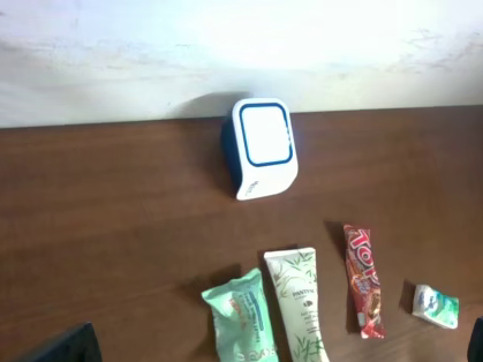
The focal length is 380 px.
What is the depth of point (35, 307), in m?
0.396
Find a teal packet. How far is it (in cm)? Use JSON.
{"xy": [235, 299], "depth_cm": 45.8}
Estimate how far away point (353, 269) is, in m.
0.582
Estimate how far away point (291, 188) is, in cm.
59.7
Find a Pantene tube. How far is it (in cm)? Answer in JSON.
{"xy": [292, 264], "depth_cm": 52.6}
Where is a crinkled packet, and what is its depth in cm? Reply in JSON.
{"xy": [359, 255], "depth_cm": 58.0}
